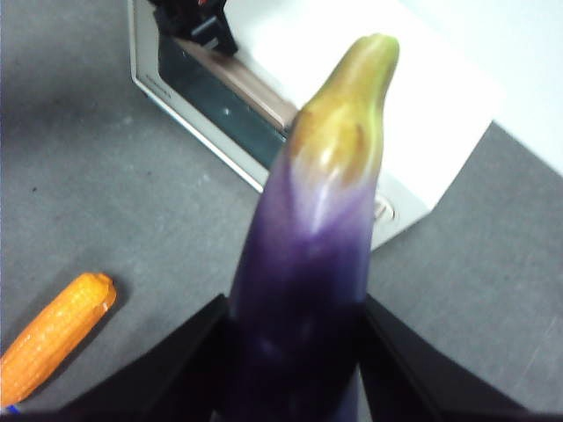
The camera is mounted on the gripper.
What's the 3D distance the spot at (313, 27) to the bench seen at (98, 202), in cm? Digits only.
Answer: 30.1
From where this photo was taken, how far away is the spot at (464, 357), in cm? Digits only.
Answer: 51.8
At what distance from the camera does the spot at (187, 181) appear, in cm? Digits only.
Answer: 49.9
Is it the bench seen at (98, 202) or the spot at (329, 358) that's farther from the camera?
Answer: bench seen at (98, 202)
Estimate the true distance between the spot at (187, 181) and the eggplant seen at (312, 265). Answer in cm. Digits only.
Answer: 43.5
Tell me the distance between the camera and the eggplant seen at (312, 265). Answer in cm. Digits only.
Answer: 8.7
